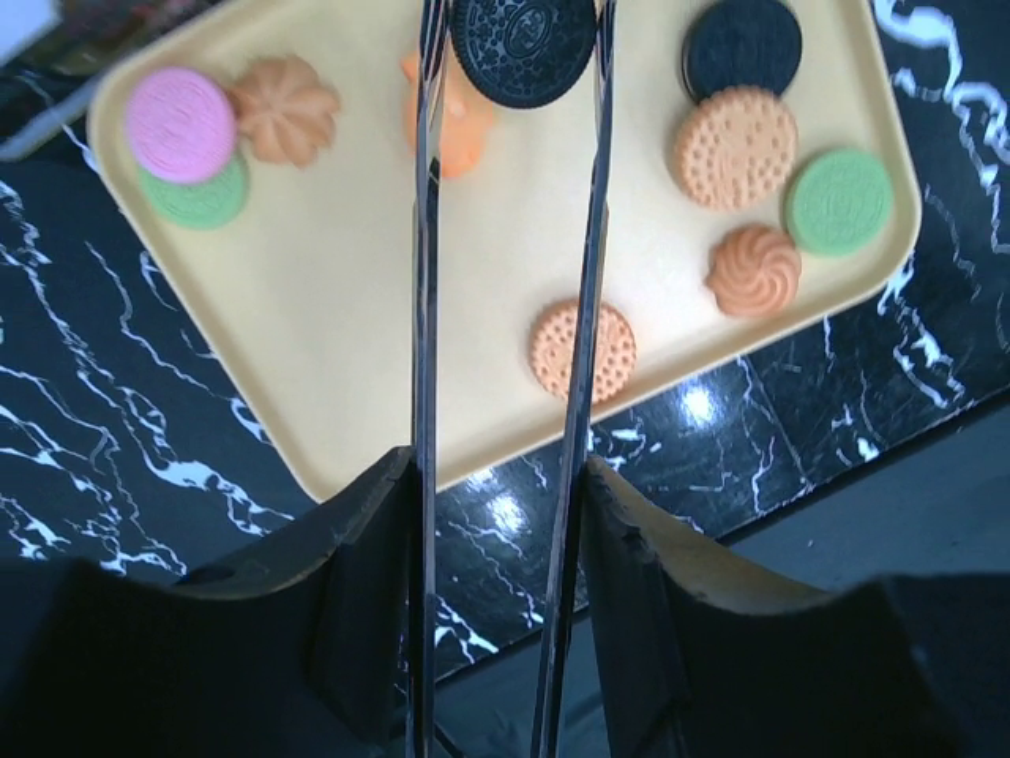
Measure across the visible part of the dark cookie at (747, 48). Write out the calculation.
Real span ≈ 4.6 cm
Edges: (684, 53), (802, 44)
Apparent span = √((802 − 684)² + (53 − 44)²) = 118 px
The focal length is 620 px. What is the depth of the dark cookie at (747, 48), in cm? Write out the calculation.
Distance = focal length × real span ÷ apparent span = 620 × 4.6 ÷ 118 = 24.2 cm
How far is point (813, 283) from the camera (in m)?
0.280
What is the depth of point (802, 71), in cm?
25.4
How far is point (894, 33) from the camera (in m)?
0.253
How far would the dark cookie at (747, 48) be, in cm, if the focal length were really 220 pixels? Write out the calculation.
Distance = focal length × real span ÷ apparent span = 220 × 4.6 ÷ 118 = 8.6 cm
